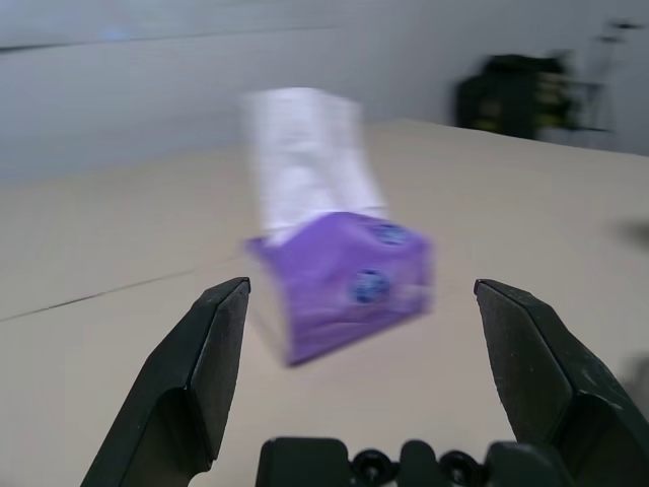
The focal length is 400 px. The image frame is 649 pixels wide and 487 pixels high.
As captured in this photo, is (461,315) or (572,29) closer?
(461,315)

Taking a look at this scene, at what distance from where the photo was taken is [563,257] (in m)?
0.38

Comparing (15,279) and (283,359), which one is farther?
(15,279)

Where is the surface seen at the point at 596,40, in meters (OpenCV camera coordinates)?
(1.283, -0.992, 1.864)

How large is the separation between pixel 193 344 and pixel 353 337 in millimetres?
197

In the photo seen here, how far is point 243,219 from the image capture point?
51.4 cm

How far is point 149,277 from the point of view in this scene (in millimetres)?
385

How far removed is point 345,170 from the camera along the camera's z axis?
0.30m

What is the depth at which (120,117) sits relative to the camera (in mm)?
1134

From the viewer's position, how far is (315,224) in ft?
0.91

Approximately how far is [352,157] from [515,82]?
1.57 meters

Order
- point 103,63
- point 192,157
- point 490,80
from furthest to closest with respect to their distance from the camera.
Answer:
point 490,80
point 103,63
point 192,157

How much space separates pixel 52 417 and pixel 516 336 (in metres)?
0.26

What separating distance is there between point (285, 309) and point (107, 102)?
1.14 m

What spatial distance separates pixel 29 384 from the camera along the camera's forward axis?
25.9cm

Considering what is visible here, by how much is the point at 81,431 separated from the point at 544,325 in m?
0.25

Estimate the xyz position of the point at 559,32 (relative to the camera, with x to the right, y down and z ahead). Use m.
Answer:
(1.089, -1.011, 1.837)

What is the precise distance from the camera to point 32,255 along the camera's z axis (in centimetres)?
44.9

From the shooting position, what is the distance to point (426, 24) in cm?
150.5

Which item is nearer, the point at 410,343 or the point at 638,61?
the point at 410,343

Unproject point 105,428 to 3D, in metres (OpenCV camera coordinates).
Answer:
(-0.126, 0.103, 0.223)

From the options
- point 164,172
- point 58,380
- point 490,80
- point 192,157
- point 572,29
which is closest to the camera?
point 58,380

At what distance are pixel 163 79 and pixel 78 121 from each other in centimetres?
26.4
